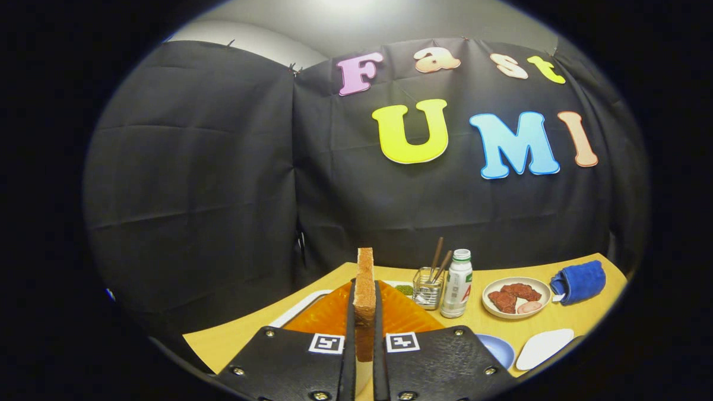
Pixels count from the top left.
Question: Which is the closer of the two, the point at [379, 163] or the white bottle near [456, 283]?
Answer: the white bottle near [456, 283]

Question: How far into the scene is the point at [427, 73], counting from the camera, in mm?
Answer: 641 millimetres

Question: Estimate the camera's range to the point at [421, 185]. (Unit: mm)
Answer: 687 millimetres

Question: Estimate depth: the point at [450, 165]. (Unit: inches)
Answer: 25.2 inches

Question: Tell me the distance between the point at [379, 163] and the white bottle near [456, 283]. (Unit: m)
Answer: 0.583 metres

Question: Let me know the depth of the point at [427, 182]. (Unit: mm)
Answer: 677 millimetres

